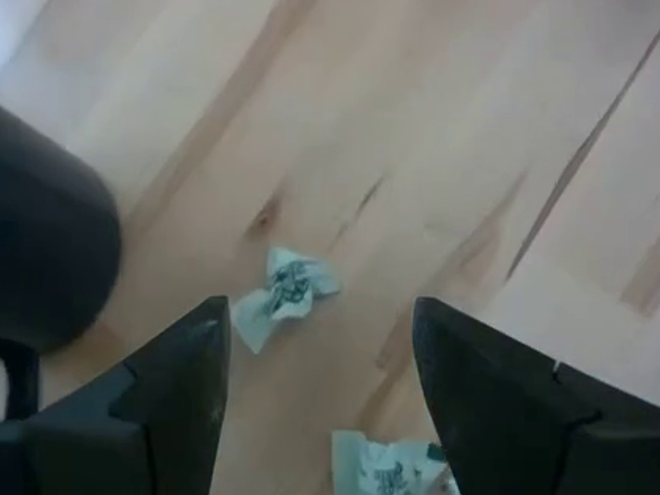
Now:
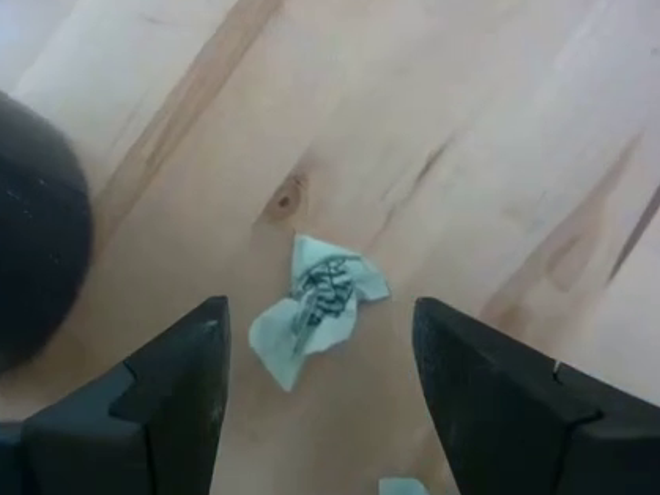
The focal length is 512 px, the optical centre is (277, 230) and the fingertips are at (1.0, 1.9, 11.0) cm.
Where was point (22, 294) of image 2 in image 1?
[71, 287]
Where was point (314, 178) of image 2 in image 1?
[285, 204]
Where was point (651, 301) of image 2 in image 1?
[539, 292]
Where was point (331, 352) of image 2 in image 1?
[295, 334]
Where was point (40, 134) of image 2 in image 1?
[87, 175]
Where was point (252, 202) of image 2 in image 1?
[240, 222]
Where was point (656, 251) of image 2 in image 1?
[542, 255]
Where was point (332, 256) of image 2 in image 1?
[295, 261]
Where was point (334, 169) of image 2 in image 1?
[300, 197]
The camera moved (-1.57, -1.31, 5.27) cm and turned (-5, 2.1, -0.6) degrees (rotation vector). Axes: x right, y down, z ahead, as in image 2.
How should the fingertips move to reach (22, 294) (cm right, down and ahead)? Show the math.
Match in image 1: (71, 287)
Lens distortion: small
With the camera's turn undone = (71, 287) rotated by (5, -2.1, 0.6) degrees = (50, 240)
Parallax in y = 240 - 294 = -54 px
Pixels from centre = 240 - 230 = 10 px
Depth = (focal length * move down - pixels from centre * move ahead) / parallax = (512 * (-1.31) - 10 * 5.27) / (-54) = (-670.72 - 52.7) / (-54) = -723.42 / (-54) = 13.4 cm
Right of the camera = (x - centre x) * depth / focal length = (22 - 277) * 13.4 / 512 = -6.7 cm
Down from the camera = (y - centre y) * depth / focal length = (294 - 230) * 13.4 / 512 = 1.7 cm
From the fingertips = (right, down, depth) - fingertips = (-6.7, 1.7, 13.4) - (1.0, 1.9, 11.0) = (-7.7, -0.2, 2.4) cm
Between the fingers? no
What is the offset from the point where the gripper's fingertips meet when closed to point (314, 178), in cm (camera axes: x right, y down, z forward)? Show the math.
Match in image 1: (285, 204)
Lens distortion: small
With the camera's turn undone = (285, 204) rotated by (5, -2.1, 0.6) degrees = (267, 159)
Parallax in x = 267 - 314 = -47 px
Pixels from centre = 267 - 277 = -10 px
Depth = (focal length * move right - pixels from centre * move ahead) / parallax = (512 * (-1.57) - (-10) * 5.27) / (-47) = (-803.84 - (-52.7)) / (-47) = -751.14 / (-47) = 16.0 cm
Right of the camera = (x - centre x) * depth / focal length = (314 - 277) * 16.0 / 512 = 1.2 cm
Down from the camera = (y - centre y) * depth / focal length = (178 - 230) * 16.0 / 512 = -1.6 cm
From the fingertips = (right, down, depth) - fingertips = (1.2, -1.6, 16.0) - (1.0, 1.9, 11.0) = (0.2, -3.5, 5.0) cm
Between the fingers? no
